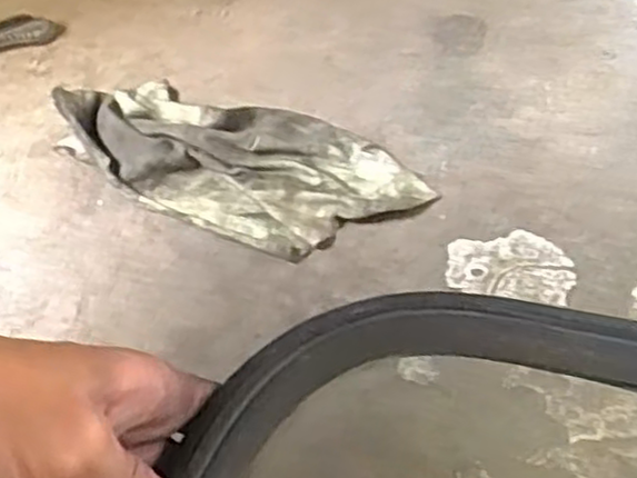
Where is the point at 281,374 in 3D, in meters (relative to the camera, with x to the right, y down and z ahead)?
(-0.012, 0.045, 0.267)

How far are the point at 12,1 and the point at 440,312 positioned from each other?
634 millimetres

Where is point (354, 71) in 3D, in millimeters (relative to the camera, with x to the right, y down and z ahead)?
(29, -137, 651)

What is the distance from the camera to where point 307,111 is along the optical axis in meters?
0.61

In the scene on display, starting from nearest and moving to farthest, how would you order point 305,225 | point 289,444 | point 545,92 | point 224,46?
point 289,444 < point 305,225 < point 545,92 < point 224,46

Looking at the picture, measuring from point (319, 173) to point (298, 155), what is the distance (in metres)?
0.02

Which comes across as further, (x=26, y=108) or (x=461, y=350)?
(x=26, y=108)

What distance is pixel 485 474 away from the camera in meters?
0.42

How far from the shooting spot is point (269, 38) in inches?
27.02

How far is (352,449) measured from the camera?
439mm

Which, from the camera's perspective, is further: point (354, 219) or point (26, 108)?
point (26, 108)

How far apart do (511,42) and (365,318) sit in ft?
1.45

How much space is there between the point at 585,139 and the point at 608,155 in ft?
0.07

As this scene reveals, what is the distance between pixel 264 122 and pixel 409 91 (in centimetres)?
12.0

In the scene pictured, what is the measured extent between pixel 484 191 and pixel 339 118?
0.13 metres

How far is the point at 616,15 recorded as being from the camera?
0.66 meters

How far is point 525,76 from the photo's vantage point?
0.62 meters

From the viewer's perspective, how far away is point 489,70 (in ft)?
2.07

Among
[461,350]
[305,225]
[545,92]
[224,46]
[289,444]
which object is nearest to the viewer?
[461,350]

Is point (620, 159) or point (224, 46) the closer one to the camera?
point (620, 159)

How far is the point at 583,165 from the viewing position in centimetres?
55.8

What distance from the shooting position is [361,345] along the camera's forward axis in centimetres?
27.3

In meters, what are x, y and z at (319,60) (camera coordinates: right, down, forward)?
(0.001, -0.149, 0.662)
